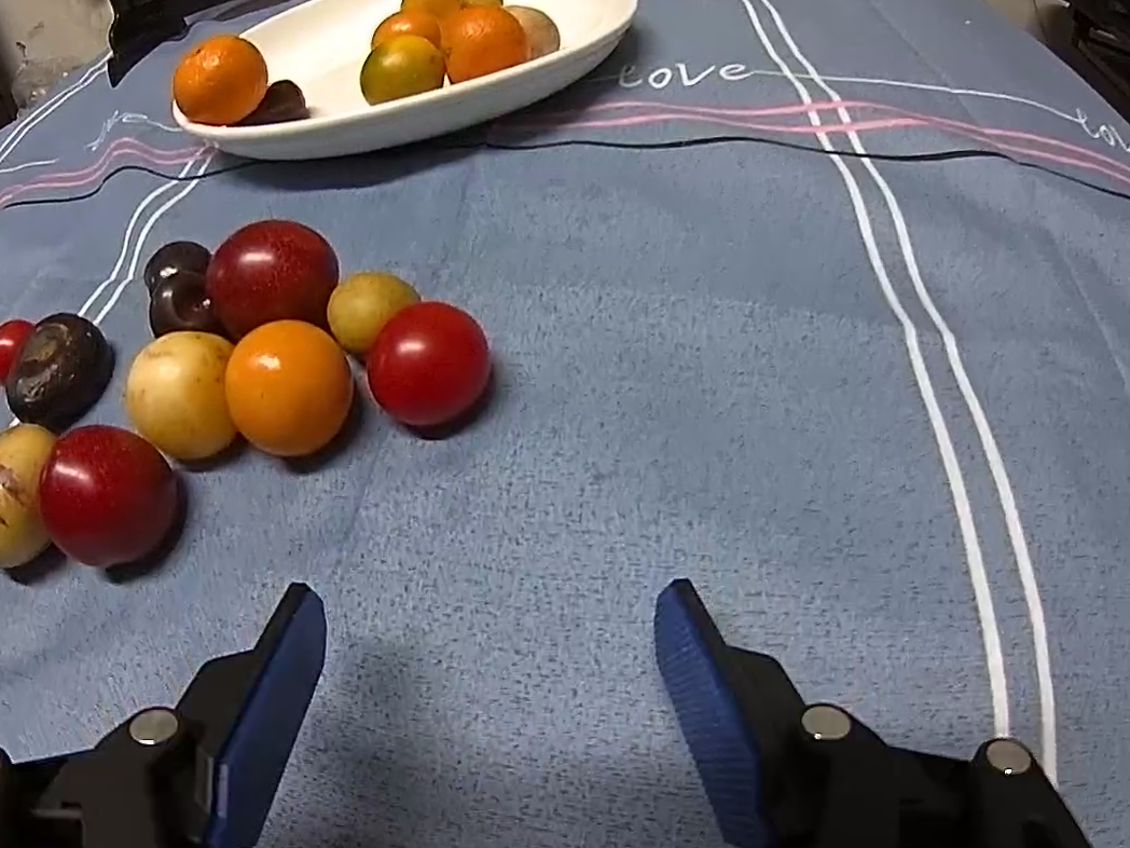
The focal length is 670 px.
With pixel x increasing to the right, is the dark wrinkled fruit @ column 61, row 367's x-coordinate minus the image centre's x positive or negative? Negative.
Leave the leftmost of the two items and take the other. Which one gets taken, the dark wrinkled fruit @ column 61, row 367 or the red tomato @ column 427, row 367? The red tomato.
